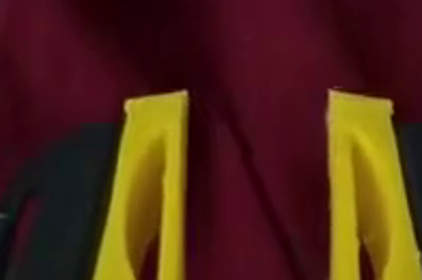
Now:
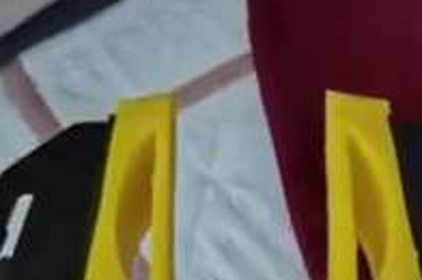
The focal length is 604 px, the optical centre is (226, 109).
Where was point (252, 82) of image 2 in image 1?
hidden
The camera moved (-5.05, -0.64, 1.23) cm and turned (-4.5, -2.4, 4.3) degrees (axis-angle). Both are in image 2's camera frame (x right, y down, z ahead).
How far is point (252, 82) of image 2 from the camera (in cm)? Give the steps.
Match in image 1: hidden, so can't triangulate
Estimated depth ≈ 29.1 cm
